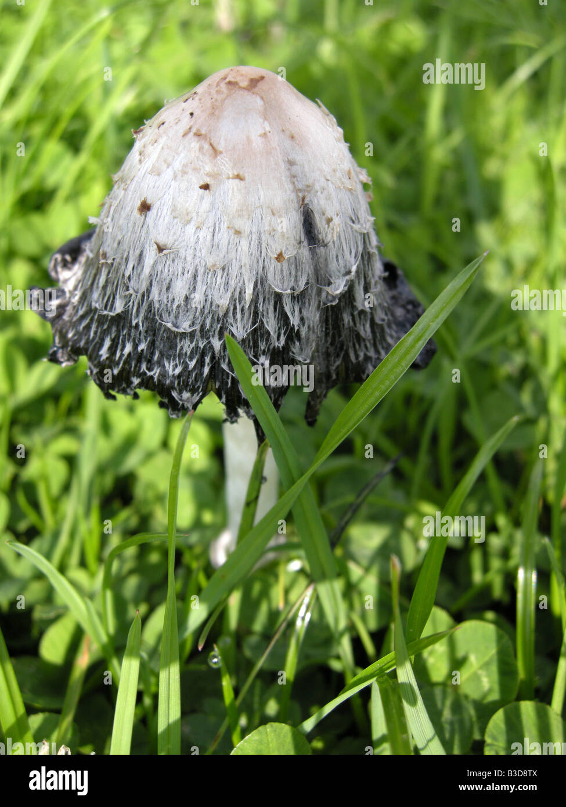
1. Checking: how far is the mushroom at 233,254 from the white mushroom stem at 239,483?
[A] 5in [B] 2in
B
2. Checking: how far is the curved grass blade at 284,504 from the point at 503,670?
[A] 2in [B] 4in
A
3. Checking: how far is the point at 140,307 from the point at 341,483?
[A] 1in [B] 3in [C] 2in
B
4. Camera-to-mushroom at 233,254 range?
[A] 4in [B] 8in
A
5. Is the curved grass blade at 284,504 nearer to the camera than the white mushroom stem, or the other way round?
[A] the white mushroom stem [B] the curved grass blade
B
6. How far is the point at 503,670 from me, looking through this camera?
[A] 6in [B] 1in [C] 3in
A
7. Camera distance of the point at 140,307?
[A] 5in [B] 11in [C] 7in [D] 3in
A
